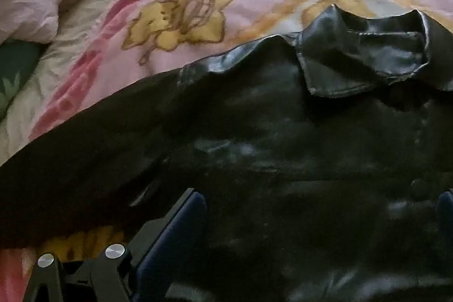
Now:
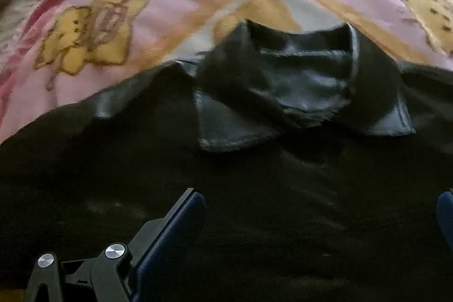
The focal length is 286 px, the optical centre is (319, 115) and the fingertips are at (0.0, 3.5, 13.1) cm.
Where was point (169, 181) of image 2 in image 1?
[278, 124]
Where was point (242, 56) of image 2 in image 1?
[336, 28]
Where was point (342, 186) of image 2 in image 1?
[424, 129]
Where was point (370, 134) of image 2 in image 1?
[444, 90]
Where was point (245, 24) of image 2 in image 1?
[334, 7]
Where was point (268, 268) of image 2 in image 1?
[368, 192]
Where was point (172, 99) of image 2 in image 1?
[276, 62]
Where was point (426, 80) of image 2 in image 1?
out of view
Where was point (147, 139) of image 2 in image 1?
[255, 91]
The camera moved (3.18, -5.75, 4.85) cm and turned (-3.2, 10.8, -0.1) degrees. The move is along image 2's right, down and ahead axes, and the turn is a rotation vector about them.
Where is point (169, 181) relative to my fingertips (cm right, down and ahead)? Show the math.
In image 1: (278, 124)
Lens distortion: too large to triangulate
Depth by eye ≈ 19.5 cm
Right of the camera ≈ -11.6 cm
Down from the camera ≈ 5.1 cm
From the fingertips = (right, down, depth) - fingertips = (-11.6, 5.1, 19.5) - (0.0, 3.5, 13.1) = (-11.6, 1.6, 6.4) cm
Is that point where the fingertips would close? no
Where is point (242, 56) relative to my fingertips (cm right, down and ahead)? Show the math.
In image 1: (336, 28)
Lens distortion: small
Without the rotation = (336, 28) rotated by (3.2, -10.8, 0.1) degrees = (282, 10)
Disparity in y = 10 - 56 = -46 px
Pixels from centre = 10 - 115 = -105 px
Depth = (focal length * move down - pixels from centre * move ahead) / disparity = (286 * (-5.75) - (-105) * 4.85) / (-46) = (-1644.5 - (-509.25)) / (-46) = -1135.25 / (-46) = 24.7 cm
Right of the camera ≈ -6.9 cm
Down from the camera ≈ -5.4 cm
From the fingertips = (right, down, depth) - fingertips = (-6.9, -5.4, 24.7) - (0.0, 3.5, 13.1) = (-6.9, -8.9, 11.6) cm
Is that point where the fingertips would close? no
